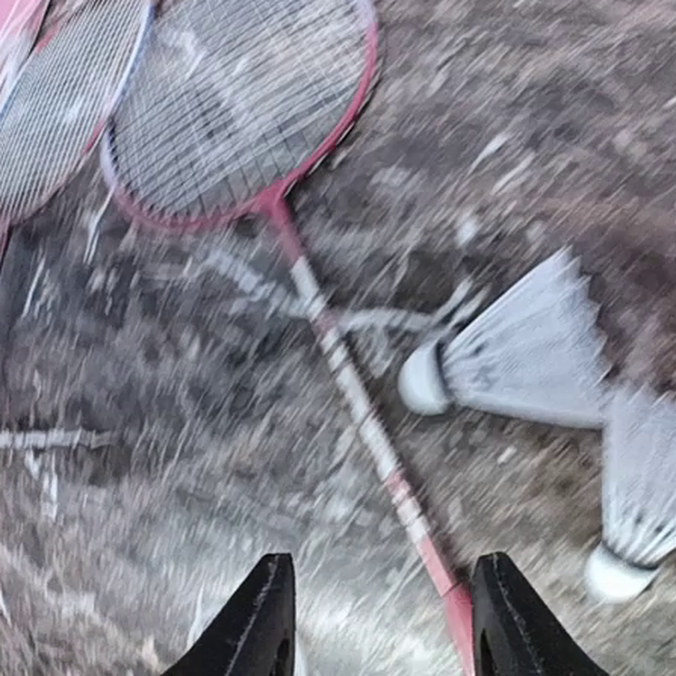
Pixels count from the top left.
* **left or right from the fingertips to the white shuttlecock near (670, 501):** right
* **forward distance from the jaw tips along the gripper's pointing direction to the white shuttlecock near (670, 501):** 57 mm
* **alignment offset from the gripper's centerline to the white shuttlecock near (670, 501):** 107 mm right and 47 mm down
